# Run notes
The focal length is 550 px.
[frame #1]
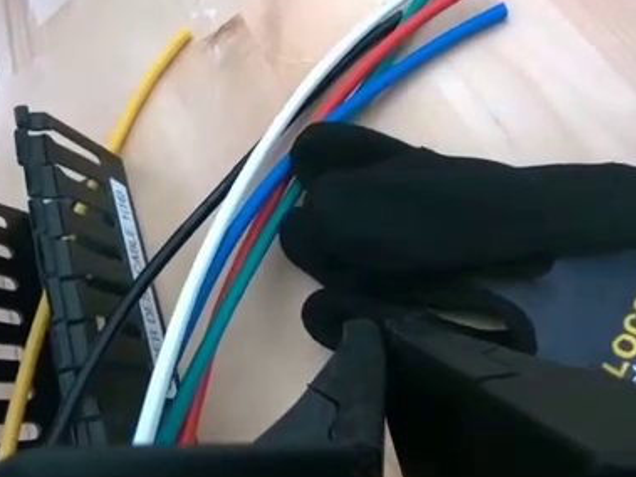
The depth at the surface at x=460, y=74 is 7in.
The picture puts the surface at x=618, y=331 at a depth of 5in.
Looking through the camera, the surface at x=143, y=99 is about 9in away.
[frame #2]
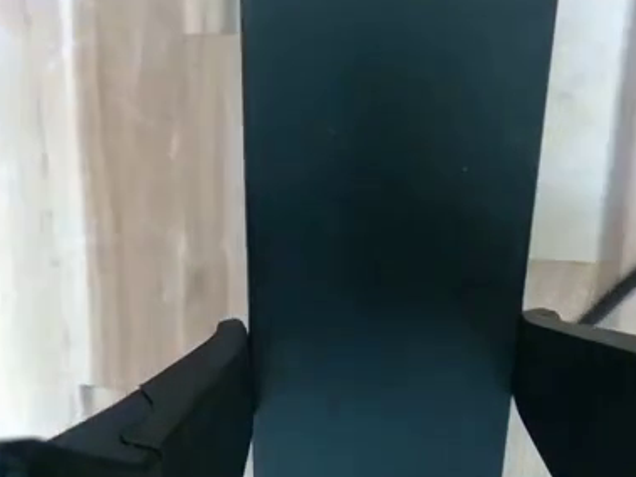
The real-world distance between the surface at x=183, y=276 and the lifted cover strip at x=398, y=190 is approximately 5in.
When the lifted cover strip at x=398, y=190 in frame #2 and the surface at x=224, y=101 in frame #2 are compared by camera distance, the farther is the surface at x=224, y=101 in frame #2.
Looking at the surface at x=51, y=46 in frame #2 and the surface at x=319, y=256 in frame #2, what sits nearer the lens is the surface at x=319, y=256 in frame #2.
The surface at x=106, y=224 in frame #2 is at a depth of 8in.
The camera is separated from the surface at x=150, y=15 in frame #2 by 7in.
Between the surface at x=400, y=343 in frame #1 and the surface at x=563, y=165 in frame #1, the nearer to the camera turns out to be the surface at x=400, y=343 in frame #1.
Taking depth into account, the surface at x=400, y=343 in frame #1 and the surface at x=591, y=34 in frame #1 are 5in apart.
